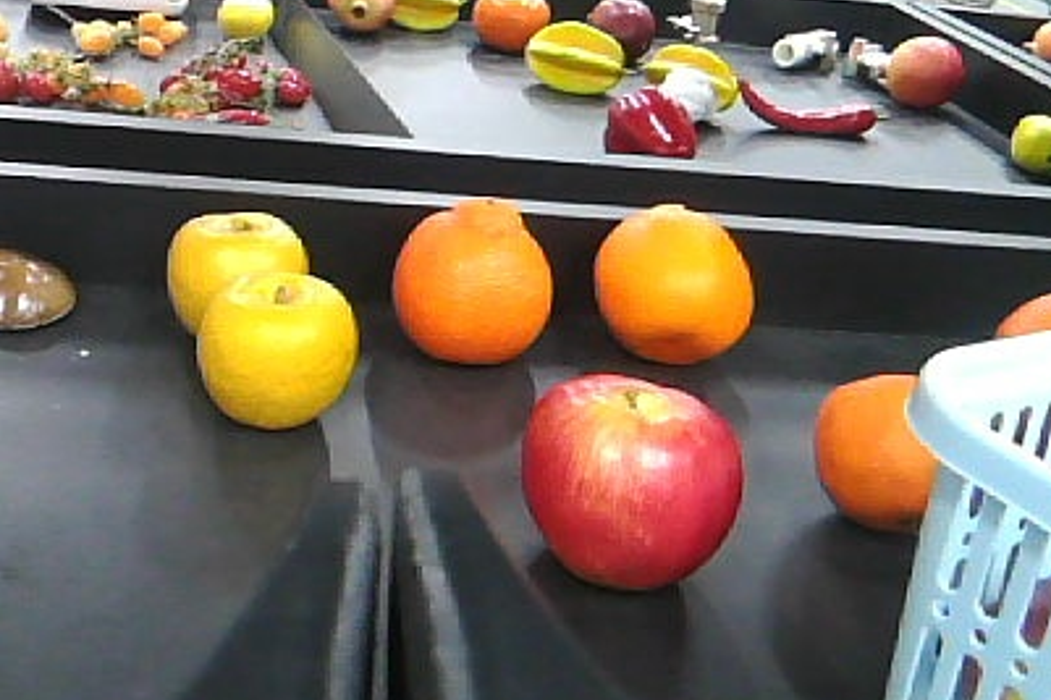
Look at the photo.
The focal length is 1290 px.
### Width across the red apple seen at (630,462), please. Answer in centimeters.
approximately 9.5 cm

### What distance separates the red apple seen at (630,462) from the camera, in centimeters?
approximately 55.1 cm

